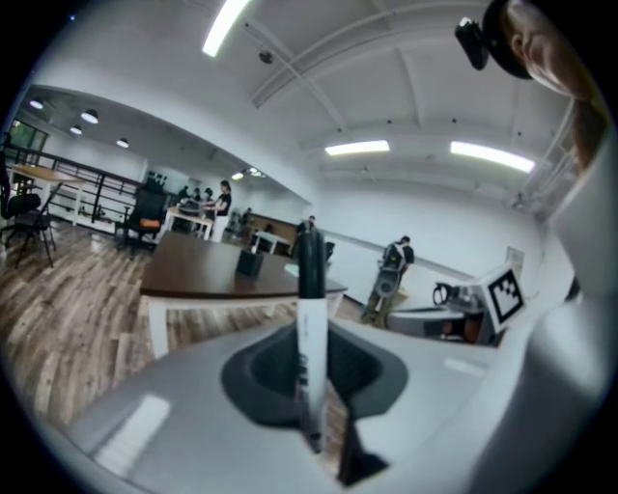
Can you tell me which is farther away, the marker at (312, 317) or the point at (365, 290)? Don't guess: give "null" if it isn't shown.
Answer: the point at (365, 290)
